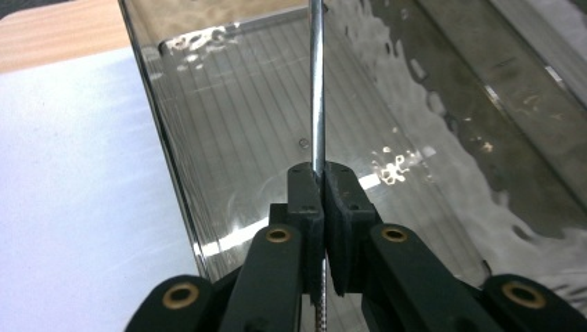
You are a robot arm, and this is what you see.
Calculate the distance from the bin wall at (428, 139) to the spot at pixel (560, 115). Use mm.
I'd say 66mm.

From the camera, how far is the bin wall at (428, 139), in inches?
Around 7.8in.

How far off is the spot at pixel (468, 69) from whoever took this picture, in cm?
I'd say 15.2cm.

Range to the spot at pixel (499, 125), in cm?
14.6cm.

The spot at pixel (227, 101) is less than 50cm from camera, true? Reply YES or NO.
YES

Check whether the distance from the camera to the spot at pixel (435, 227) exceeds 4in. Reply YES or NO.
YES

